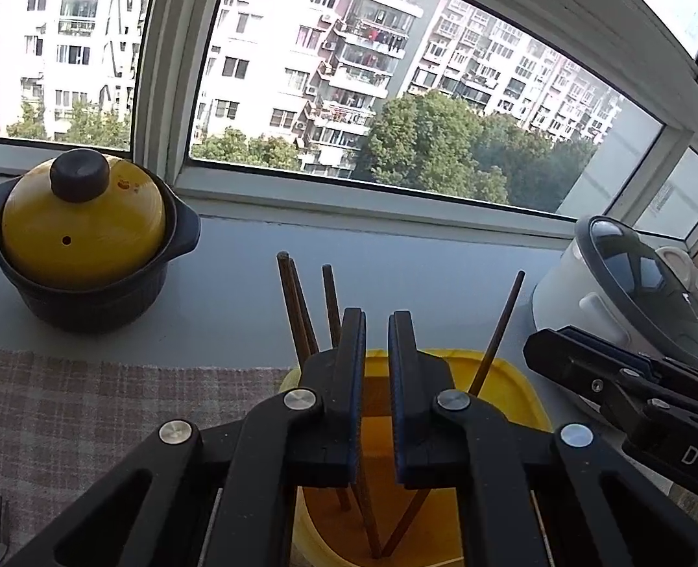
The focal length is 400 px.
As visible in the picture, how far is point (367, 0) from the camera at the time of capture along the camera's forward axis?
13.59 inches

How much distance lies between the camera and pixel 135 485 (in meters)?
0.058

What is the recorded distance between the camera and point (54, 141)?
36.6cm

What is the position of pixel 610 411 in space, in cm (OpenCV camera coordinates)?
(9.6, 5.3, 12.2)

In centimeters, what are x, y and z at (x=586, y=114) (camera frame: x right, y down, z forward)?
(39.9, -27.0, 53.9)

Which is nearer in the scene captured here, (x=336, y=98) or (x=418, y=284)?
(x=336, y=98)

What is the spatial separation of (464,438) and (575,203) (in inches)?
31.45

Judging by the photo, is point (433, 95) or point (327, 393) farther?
point (433, 95)

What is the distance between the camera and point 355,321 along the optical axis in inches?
4.48

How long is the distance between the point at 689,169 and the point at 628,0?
27.12 inches

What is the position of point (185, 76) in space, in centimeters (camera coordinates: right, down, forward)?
(-16.4, -19.4, 32.9)

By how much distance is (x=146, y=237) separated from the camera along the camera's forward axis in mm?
272

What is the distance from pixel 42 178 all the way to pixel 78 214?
0.057 metres

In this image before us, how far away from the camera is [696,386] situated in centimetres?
13.4

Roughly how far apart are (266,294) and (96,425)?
0.207 m

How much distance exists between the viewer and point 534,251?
64.2cm

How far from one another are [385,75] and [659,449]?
1.482 feet

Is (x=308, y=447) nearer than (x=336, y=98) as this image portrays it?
Yes

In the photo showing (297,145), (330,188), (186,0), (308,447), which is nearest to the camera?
(308,447)

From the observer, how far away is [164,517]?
50mm

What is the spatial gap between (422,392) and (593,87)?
64.7cm

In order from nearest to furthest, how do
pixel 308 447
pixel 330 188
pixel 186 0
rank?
pixel 308 447 < pixel 186 0 < pixel 330 188

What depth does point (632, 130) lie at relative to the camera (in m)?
0.592
